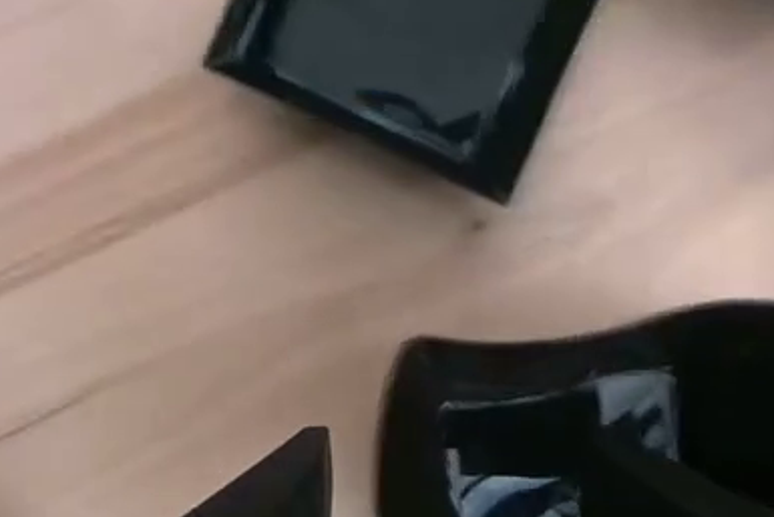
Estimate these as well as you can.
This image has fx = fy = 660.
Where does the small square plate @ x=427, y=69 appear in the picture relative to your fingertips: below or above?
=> above
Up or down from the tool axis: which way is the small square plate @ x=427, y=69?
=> up
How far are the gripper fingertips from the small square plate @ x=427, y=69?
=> around 7.7 centimetres
